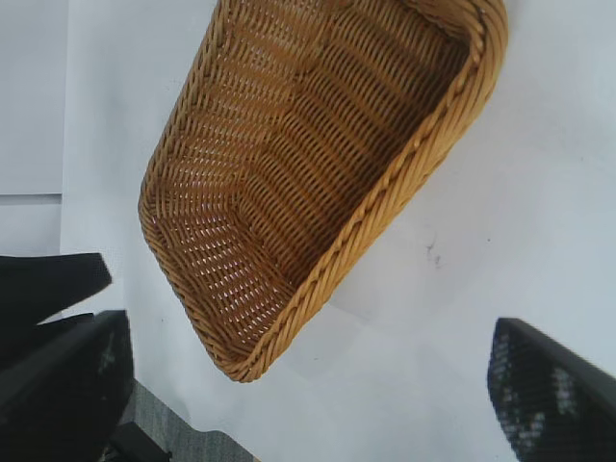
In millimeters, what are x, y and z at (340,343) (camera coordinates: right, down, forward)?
(22, 91, 365)

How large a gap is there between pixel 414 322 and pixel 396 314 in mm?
14

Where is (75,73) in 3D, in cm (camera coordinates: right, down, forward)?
(-29.1, -18.2, 61.6)

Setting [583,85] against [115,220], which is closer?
[583,85]

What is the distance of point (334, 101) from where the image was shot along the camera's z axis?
36.0 cm

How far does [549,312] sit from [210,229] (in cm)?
25.8

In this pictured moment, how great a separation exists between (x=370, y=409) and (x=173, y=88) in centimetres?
34.7

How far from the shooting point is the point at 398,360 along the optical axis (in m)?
0.330

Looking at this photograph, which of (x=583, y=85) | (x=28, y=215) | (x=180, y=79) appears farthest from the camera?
(x=28, y=215)

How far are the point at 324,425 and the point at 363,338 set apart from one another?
8.4cm

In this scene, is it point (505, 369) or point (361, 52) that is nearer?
point (505, 369)

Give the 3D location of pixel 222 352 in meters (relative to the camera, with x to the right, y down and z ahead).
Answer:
(-0.058, 0.087, 0.327)

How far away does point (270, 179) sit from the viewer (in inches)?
15.88

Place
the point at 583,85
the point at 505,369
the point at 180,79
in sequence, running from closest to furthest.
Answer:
the point at 505,369 < the point at 583,85 < the point at 180,79

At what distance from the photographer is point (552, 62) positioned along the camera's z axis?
0.270 m

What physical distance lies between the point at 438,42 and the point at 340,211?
0.129 meters

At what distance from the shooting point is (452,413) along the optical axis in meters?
0.311

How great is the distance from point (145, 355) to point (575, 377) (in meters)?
0.519

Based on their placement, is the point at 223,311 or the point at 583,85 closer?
the point at 583,85

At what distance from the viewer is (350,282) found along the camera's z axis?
35.7 cm

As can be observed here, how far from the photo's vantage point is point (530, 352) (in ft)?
0.336

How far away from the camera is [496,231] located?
0.950ft

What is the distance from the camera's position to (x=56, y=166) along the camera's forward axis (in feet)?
2.176
